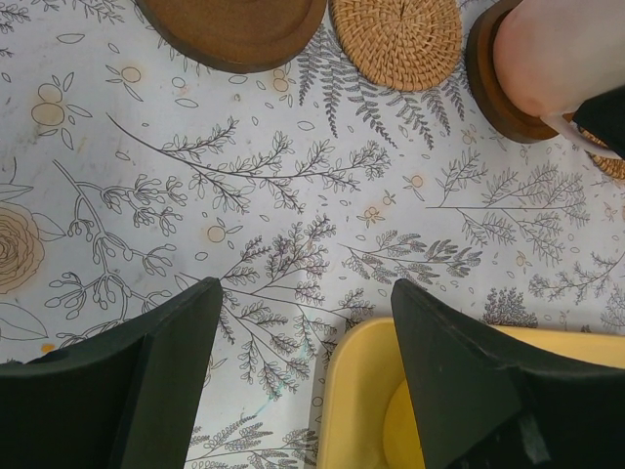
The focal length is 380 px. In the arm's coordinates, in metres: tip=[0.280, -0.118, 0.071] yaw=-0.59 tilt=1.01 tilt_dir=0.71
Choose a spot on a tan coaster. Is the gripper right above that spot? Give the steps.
Tan coaster: pixel (402, 43)
Going straight down, the gripper lands at: (262, 282)
Gap right in the image ≈ 0.088 m
Gap up in the image ≈ 0.153 m
Image right, in the arm's axes = (cos(yaw), sin(yaw)) = (cos(-0.59), sin(-0.59)) = (0.831, -0.556)
Image up, in the arm's axes = (-sin(yaw), cos(yaw)) = (0.556, 0.831)
Move = gap right · image right + gap up · image up = 0.088 · (0.831, -0.556) + 0.153 · (0.556, 0.831) = (0.158, 0.078) m
Goal = tip + move = (0.280, -0.118) + (0.158, 0.078) = (0.438, -0.040) m
Length of the move = √(0.158² + 0.078²) = 0.176 m
Lined up (within 0.02 m)? 0.176 ≥ 0.02, so no
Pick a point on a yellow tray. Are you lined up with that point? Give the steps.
Yellow tray: pixel (365, 373)
Going straight down, the gripper lands at: (262, 282)
Gap right in the image ≈ 0.062 m
Gap up in the image ≈ -0.055 m
Image right, in the arm's axes = (cos(yaw), sin(yaw)) = (cos(-0.59), sin(-0.59)) = (0.831, -0.556)
Image up, in the arm's axes = (-sin(yaw), cos(yaw)) = (0.556, 0.831)
Move = gap right · image right + gap up · image up = 0.062 · (0.831, -0.556) + (-0.055) · (0.556, 0.831) = (0.021, -0.080) m
Goal = tip + move = (0.280, -0.118) + (0.021, -0.080) = (0.301, -0.198) m
Length of the move = √(0.021² + (-0.080)²) = 0.083 m
Lined up (within 0.02 m)? 0.083 ≥ 0.02, so no
